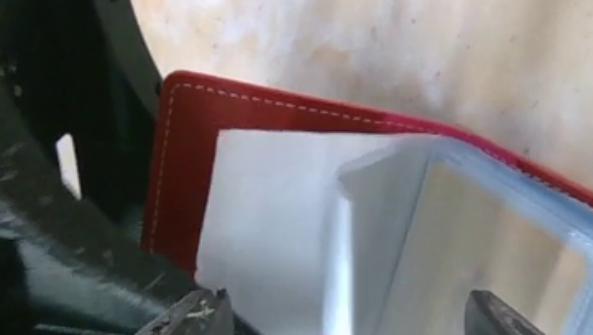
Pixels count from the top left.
(1) Taking 90 millimetres as the threshold, is the surface at <230, 206> beyond it from the camera? (Y/N)
Solution: Y.
(2) From where this photo was taken, how far away is the surface at <179, 314>, in mm?
Solution: Approx. 125 millimetres.
(3) In this photo, does the surface at <572, 194> lie less than 400 millimetres from the point the shot was taken from? (Y/N)
Solution: Y.
(4) I want to know how far the surface at <127, 140> is from the surface at <194, 142>. I need it in mm.
Solution: Approx. 19 millimetres.
(5) Which one is more in the foreground, the surface at <84, 220> or the surface at <442, 278>?
Solution: The surface at <84, 220>.
